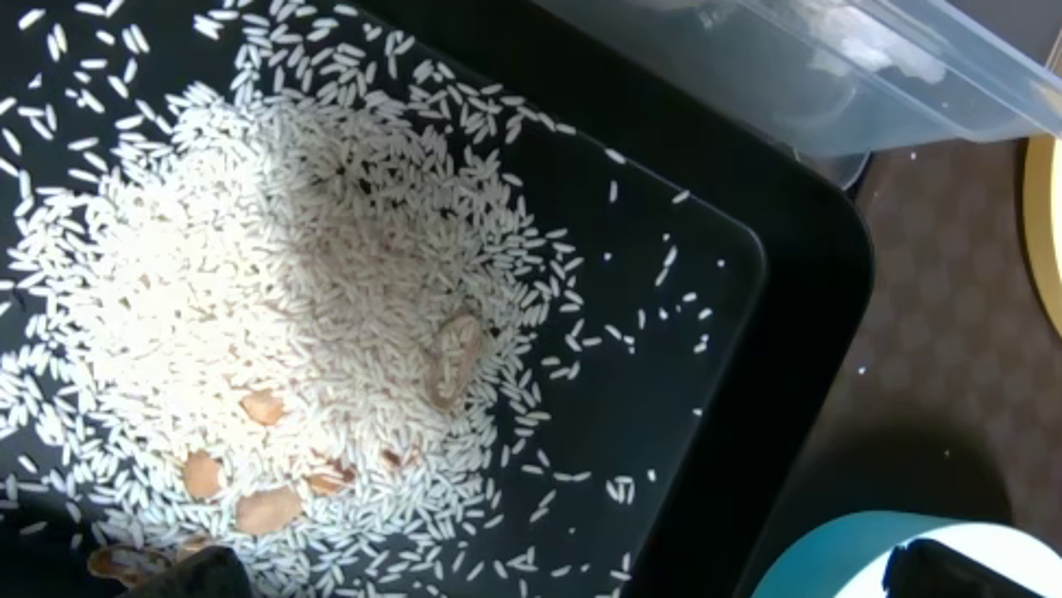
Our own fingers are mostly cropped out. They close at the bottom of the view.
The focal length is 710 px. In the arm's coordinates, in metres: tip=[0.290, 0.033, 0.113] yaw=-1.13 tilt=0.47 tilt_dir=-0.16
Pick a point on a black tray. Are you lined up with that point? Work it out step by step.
Black tray: at (685, 572)
Going straight down, the gripper lands at: (447, 416)
Offset right in the picture ~ 0.071 m
Offset up in the picture ~ -0.049 m
Picture right, in the arm's axes = (cos(yaw), sin(yaw)) = (cos(-1.13), sin(-1.13)) = (0.427, -0.904)
Picture up, in the arm's axes = (-sin(yaw), cos(yaw)) = (0.904, 0.427)
Move = offset right * picture right + offset up * picture up = 0.071 * (0.427, -0.904) + (-0.049) * (0.904, 0.427) = (-0.014, -0.085) m
Target = tip + move = (0.290, 0.033) + (-0.014, -0.085) = (0.276, -0.052) m
Length of the move = sqrt((-0.014)**2 + (-0.085)**2) = 0.086 m
Lined up (within 0.02 m)? 0.086 >= 0.02, so no
